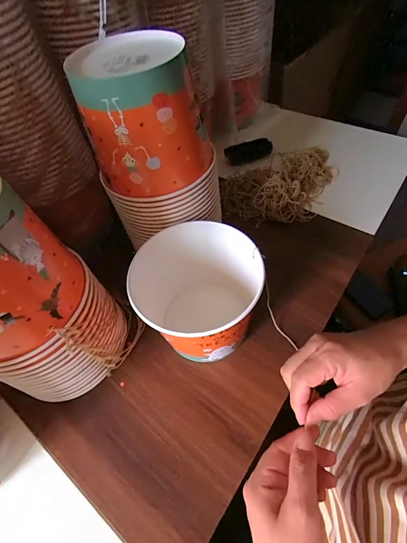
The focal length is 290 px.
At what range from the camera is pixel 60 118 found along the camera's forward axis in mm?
407

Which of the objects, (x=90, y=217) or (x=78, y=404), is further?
(x=90, y=217)

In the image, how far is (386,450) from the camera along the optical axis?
0.949 feet

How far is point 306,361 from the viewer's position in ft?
0.89

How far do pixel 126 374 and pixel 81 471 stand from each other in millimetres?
119

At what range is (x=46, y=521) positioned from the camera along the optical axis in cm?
52.0

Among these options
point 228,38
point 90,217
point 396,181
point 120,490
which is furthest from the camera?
point 396,181

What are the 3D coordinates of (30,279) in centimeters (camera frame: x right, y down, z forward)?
(-15.7, 0.7, 27.1)

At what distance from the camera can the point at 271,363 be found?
0.40 m

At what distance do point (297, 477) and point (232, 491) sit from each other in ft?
0.46

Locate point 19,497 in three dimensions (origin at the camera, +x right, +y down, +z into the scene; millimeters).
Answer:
(-320, 395, 529)

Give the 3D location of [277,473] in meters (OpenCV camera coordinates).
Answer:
(0.063, 0.171, 0.246)

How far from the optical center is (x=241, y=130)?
0.78 metres

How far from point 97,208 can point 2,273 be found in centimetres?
26.9

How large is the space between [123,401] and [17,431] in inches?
5.90

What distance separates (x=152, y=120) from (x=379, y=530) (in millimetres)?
434

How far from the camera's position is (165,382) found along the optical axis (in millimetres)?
410

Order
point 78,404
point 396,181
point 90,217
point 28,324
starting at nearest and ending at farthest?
point 28,324 → point 78,404 → point 90,217 → point 396,181

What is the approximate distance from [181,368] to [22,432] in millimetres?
233

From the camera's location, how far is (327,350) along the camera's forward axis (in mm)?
259

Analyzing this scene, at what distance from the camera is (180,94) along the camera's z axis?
0.31 meters

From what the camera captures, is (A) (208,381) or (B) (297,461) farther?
(A) (208,381)

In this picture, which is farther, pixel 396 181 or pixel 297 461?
pixel 396 181
